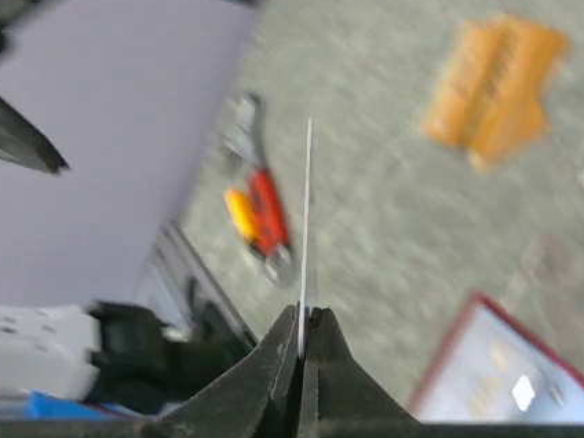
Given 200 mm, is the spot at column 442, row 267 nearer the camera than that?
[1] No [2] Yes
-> [1] No
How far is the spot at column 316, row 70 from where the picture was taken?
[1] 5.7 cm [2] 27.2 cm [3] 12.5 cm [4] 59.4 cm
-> [4] 59.4 cm
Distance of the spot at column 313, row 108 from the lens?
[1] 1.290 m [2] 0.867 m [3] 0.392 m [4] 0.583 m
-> [4] 0.583 m
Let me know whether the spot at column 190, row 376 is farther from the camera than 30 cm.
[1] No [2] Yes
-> [2] Yes
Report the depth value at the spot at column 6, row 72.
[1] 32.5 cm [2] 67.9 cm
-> [2] 67.9 cm
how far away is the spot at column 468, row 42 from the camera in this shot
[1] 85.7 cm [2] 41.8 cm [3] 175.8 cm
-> [2] 41.8 cm
